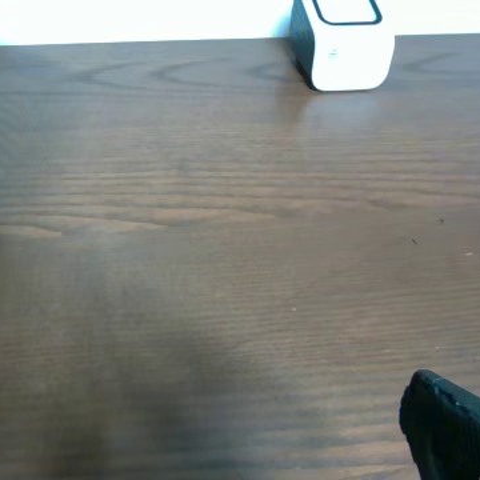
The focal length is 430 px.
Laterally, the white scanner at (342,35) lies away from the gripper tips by 5.8 inches right.
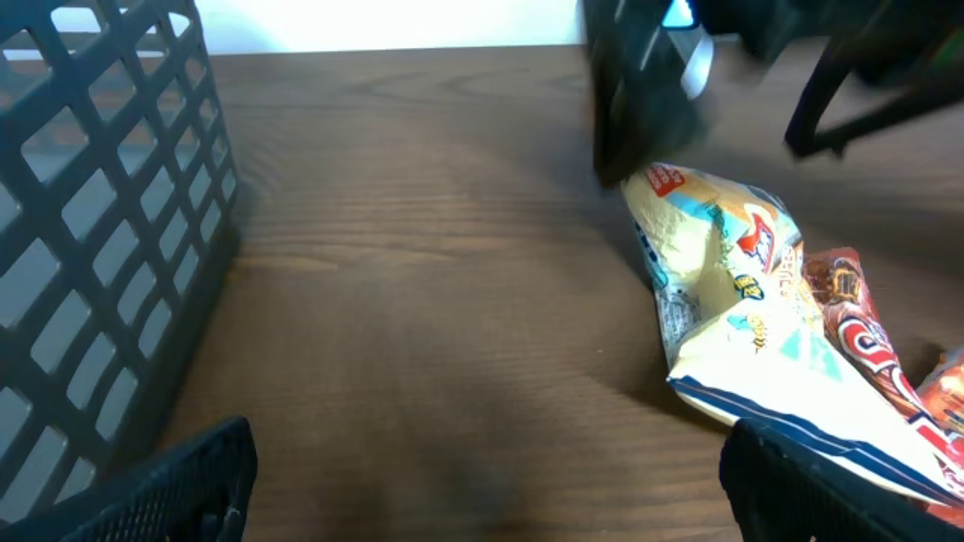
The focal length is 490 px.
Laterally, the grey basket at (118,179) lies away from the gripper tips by 5.3 inches left.
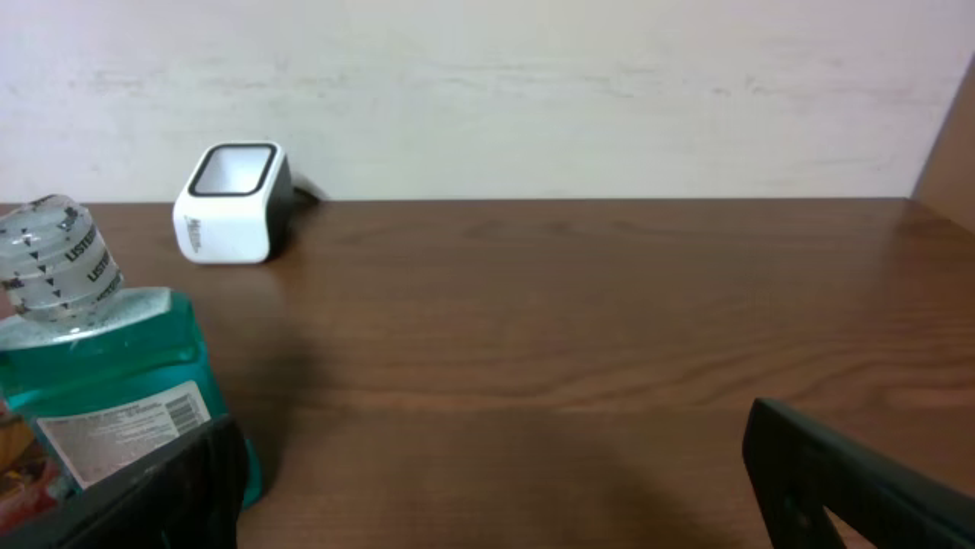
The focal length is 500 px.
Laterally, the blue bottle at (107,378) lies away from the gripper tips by 6.0 inches left.
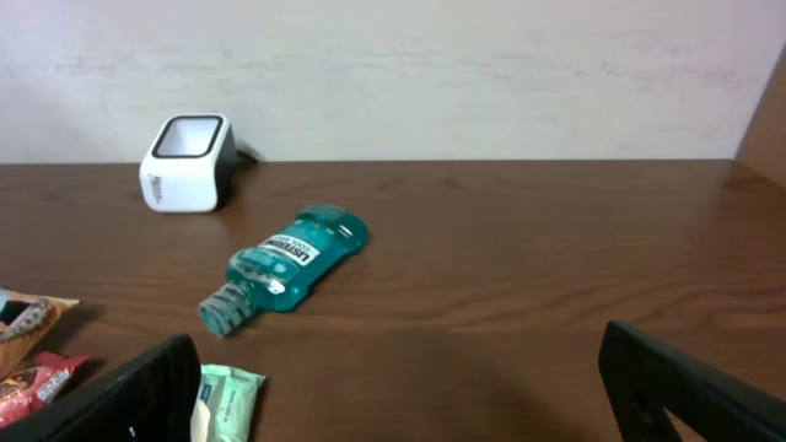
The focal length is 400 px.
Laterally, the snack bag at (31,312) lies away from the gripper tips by 10.3 inches left.
